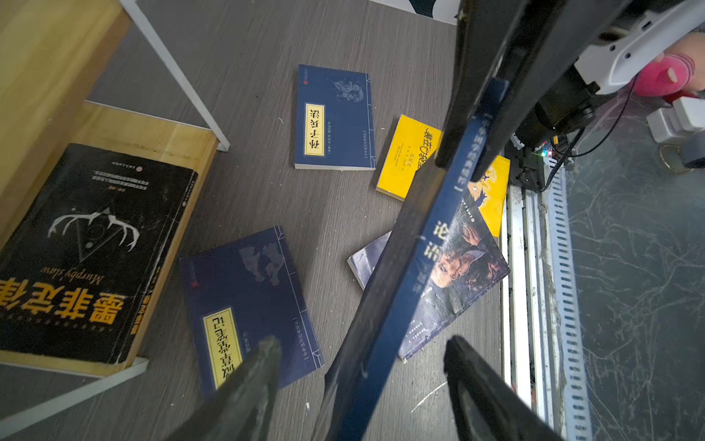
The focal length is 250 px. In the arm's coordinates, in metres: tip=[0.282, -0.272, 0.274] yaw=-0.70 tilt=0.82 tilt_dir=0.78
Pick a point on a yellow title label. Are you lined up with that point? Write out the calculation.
Yellow title label: pixel (219, 323)
Going straight down, the gripper lands at: (359, 353)
Error right in the image ≈ -0.150 m
Error up in the image ≈ -0.001 m
Image right, in the arm's axes = (cos(yaw), sin(yaw)) = (cos(-0.70), sin(-0.70)) = (0.765, -0.644)
Image up, in the arm's axes = (-sin(yaw), cos(yaw)) = (0.644, 0.765)
Move = error right × image right + error up × image up = -0.150 × (0.765, -0.644) + (-0.001) × (0.644, 0.765) = (-0.115, 0.096) m
Target = tip + move = (0.282, -0.272) + (-0.115, 0.096) = (0.167, -0.176) m
Length of the move = √((-0.115)² + 0.096²) = 0.150 m
Lined up (within 0.02 m)? 0.150 ≥ 0.02, so no
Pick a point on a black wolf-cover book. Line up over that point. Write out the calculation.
Black wolf-cover book: pixel (86, 248)
Going straight down, the gripper lands at: (359, 353)
Error right in the image ≈ -0.285 m
Error up in the image ≈ 0.075 m
Image right, in the arm's axes = (cos(yaw), sin(yaw)) = (cos(-0.70), sin(-0.70)) = (0.765, -0.644)
Image up, in the arm's axes = (-sin(yaw), cos(yaw)) = (0.644, 0.765)
Move = error right × image right + error up × image up = -0.285 × (0.765, -0.644) + 0.075 × (0.644, 0.765) = (-0.170, 0.241) m
Target = tip + move = (0.282, -0.272) + (-0.170, 0.241) = (0.112, -0.031) m
Length of the move = √((-0.170)² + 0.241²) = 0.295 m
Already lined up (within 0.02 m)? 0.295 ≥ 0.02, so no
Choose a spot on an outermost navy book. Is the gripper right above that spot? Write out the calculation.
Outermost navy book: pixel (334, 94)
Going straight down, the gripper lands at: (359, 353)
Error right in the image ≈ -0.019 m
Error up in the image ≈ 0.344 m
Image right, in the arm's axes = (cos(yaw), sin(yaw)) = (cos(-0.70), sin(-0.70)) = (0.765, -0.644)
Image up, in the arm's axes = (-sin(yaw), cos(yaw)) = (0.644, 0.765)
Move = error right × image right + error up × image up = -0.019 × (0.765, -0.644) + 0.344 × (0.644, 0.765) = (0.207, 0.275) m
Target = tip + move = (0.282, -0.272) + (0.207, 0.275) = (0.489, 0.003) m
Length of the move = √(0.207² + 0.275²) = 0.344 m
Lined up (within 0.02 m)? 0.344 ≥ 0.02, so no
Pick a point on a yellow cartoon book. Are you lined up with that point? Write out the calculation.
Yellow cartoon book: pixel (417, 138)
Going straight down, the gripper lands at: (359, 353)
Error right in the image ≈ 0.124 m
Error up in the image ≈ 0.268 m
Image right, in the arm's axes = (cos(yaw), sin(yaw)) = (cos(-0.70), sin(-0.70)) = (0.765, -0.644)
Image up, in the arm's axes = (-sin(yaw), cos(yaw)) = (0.644, 0.765)
Move = error right × image right + error up × image up = 0.124 × (0.765, -0.644) + 0.268 × (0.644, 0.765) = (0.267, 0.125) m
Target = tip + move = (0.282, -0.272) + (0.267, 0.125) = (0.549, -0.147) m
Length of the move = √(0.267² + 0.125²) = 0.295 m
Lined up (within 0.02 m)? 0.295 ≥ 0.02, so no
